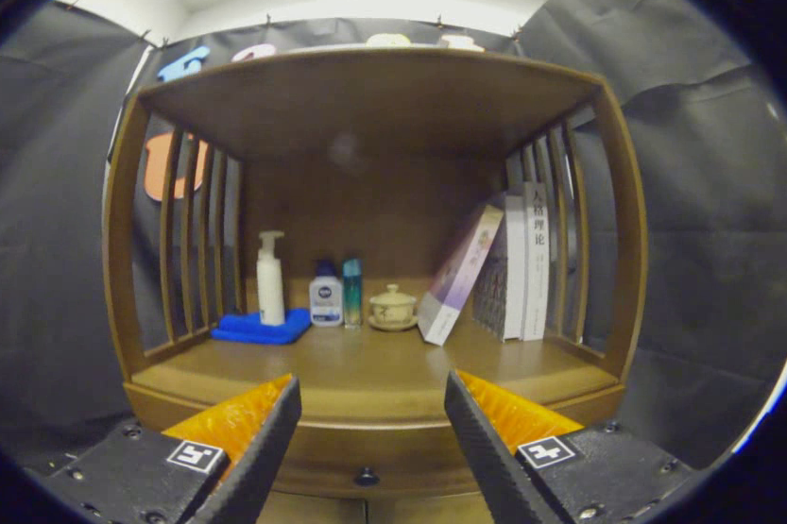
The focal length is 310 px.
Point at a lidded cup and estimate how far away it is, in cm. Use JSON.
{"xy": [392, 307], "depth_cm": 54.3}
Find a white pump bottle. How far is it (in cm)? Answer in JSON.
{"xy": [270, 278], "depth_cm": 55.1}
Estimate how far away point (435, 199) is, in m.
0.61
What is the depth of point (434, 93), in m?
0.33
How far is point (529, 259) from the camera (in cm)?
42.3
